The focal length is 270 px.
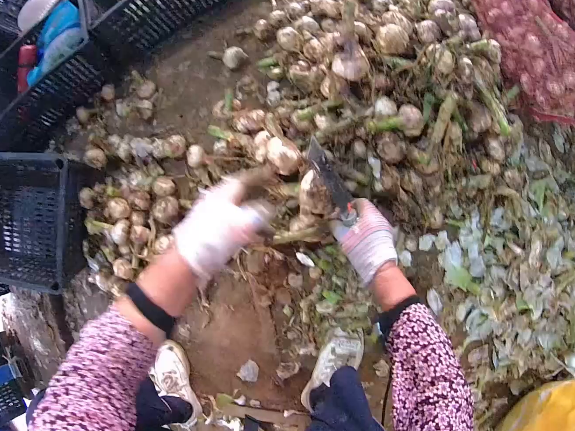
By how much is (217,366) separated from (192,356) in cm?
6.9

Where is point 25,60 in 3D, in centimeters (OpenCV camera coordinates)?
(-68.8, -44.3, 37.3)

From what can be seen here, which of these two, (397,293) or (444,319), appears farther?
(444,319)

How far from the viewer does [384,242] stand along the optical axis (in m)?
0.385

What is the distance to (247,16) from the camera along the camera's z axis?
56.3cm

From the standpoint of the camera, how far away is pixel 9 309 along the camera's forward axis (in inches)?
21.79

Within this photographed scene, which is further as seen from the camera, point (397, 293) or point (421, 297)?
point (421, 297)

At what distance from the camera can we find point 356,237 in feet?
1.289

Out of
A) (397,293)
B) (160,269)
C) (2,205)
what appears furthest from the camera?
(2,205)

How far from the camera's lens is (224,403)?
556mm

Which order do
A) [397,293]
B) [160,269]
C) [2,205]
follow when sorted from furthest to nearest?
[2,205] > [397,293] > [160,269]

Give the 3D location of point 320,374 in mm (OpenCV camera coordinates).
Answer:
(77, 320, 480)

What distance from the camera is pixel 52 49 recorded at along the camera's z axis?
15.41 inches

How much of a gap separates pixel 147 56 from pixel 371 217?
27.37 inches

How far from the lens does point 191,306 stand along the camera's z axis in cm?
58.2

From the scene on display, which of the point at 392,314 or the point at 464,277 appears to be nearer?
the point at 392,314

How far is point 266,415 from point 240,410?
2.81 inches

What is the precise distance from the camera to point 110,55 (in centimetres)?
50.6

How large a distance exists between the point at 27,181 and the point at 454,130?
986mm

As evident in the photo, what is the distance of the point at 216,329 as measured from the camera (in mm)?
573

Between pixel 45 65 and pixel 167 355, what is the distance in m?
0.811

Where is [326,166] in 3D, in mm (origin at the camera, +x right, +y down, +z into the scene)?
(58, -71, 386)

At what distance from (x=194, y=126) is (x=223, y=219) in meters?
0.382
